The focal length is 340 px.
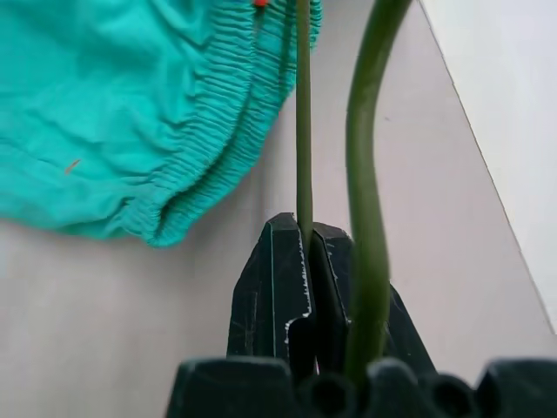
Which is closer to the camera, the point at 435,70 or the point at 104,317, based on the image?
the point at 104,317

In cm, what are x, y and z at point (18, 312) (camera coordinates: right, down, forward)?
(-10.8, 4.4, 14.3)

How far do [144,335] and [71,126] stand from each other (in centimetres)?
10.0

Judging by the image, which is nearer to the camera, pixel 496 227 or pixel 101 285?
pixel 101 285

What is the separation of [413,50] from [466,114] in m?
0.07

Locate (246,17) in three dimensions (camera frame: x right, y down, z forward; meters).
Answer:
(-0.010, -0.067, 0.121)

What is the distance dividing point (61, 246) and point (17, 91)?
68mm

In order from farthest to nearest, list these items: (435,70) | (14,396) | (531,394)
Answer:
(435,70) > (14,396) > (531,394)

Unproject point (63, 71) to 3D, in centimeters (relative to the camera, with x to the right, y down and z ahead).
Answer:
(-9.2, -5.9, 14.8)

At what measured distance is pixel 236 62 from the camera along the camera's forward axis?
0.13 meters

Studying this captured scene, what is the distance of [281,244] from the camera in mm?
72

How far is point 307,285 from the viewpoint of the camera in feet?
0.21

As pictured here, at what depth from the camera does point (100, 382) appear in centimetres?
15.3

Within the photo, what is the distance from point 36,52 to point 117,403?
159 mm

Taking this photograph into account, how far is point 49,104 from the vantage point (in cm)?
14.6

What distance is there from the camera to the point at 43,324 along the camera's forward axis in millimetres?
146

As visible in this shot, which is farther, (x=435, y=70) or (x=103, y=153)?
(x=435, y=70)

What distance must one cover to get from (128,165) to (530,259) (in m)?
0.33

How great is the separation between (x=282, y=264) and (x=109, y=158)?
109mm

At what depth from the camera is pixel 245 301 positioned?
0.06 metres

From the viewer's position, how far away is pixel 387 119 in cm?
24.0

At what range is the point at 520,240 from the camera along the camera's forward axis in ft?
0.97

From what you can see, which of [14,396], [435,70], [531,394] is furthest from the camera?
[435,70]
